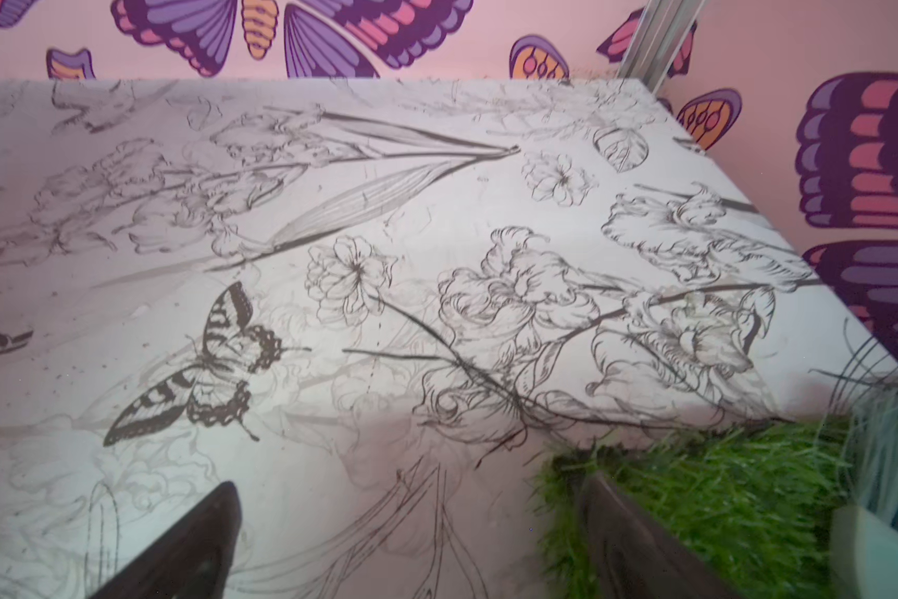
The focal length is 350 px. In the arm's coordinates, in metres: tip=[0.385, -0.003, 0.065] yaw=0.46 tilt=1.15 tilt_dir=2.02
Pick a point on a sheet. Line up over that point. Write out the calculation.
Sheet: pixel (335, 295)
Going straight down, the gripper lands at: (410, 535)
Error right in the image ≈ -0.045 m
Error up in the image ≈ 0.109 m
Image right, in the arm's axes = (cos(yaw), sin(yaw)) = (cos(0.46), sin(0.46)) = (0.896, 0.444)
Image up, in the arm's axes = (-sin(yaw), cos(yaw)) = (-0.444, 0.896)
Move = error right × image right + error up × image up = -0.045 × (0.896, 0.444) + 0.109 × (-0.444, 0.896) = (-0.089, 0.078) m
Goal = tip + move = (0.385, -0.003) + (-0.089, 0.078) = (0.296, 0.075) m
Length of the move = √((-0.089)² + 0.078²) = 0.118 m
Lined up already (within 0.02 m)? 0.118 ≥ 0.02, so no
